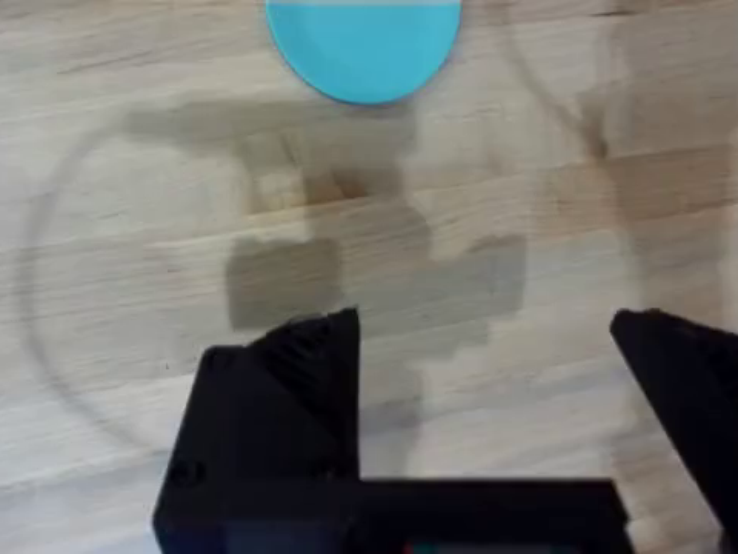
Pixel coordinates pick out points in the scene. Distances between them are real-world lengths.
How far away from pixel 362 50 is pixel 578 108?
14.7 centimetres

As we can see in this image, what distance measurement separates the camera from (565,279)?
15.19 inches

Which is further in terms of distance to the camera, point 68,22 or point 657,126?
point 657,126

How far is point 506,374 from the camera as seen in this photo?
15.31 inches

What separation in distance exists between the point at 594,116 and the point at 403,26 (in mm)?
139

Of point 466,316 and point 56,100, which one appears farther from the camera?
point 466,316

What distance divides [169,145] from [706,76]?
0.352 metres

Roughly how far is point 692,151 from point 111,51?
37.5 cm

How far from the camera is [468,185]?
362mm

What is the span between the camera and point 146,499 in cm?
35.4

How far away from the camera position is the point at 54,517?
345mm

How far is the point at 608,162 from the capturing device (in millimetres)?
378

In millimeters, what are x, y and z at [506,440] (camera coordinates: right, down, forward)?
(98, 116, 398)

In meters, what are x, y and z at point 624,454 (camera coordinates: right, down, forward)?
(0.191, 0.132, 0.419)

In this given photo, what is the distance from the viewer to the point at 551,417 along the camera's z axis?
1.317ft

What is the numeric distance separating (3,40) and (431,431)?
34.5cm

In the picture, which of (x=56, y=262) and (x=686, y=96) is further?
(x=686, y=96)

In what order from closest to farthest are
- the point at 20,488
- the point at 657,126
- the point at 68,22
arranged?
the point at 68,22
the point at 20,488
the point at 657,126

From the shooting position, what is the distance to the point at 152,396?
0.345 m

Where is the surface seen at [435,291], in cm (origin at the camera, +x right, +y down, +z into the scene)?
(4.4, 1.0, 36.9)

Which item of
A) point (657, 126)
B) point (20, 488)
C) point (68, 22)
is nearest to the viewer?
point (68, 22)

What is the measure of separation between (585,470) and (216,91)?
0.364 metres

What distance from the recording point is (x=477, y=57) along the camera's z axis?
13.77 inches
